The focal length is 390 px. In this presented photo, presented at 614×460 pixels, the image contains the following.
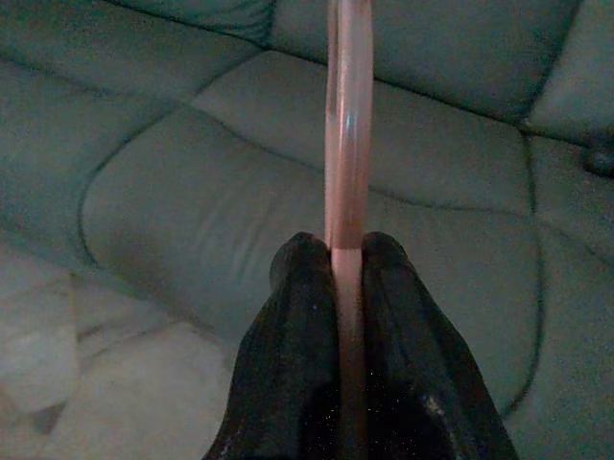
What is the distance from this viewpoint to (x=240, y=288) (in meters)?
0.386

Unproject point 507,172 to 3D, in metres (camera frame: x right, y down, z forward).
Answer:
(0.278, -0.074, 0.528)

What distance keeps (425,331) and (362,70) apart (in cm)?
5.2

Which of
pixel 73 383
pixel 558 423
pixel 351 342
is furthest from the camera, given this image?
pixel 73 383

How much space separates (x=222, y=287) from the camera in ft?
1.288

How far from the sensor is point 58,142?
1.458 feet

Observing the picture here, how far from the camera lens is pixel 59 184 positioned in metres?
0.426

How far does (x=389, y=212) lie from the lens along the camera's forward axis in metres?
0.446

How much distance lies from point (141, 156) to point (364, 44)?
42.3 cm

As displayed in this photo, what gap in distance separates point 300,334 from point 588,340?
38.9cm

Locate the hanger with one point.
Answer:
(346, 126)

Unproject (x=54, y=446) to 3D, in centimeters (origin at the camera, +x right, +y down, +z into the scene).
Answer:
(-40.8, 35.7, 62.3)

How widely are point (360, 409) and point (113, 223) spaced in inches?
16.25

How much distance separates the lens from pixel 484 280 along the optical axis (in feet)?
1.254

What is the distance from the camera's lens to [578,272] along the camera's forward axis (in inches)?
15.86

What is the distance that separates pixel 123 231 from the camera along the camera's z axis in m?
0.416

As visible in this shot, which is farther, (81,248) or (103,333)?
(103,333)

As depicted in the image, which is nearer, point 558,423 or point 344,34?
point 344,34
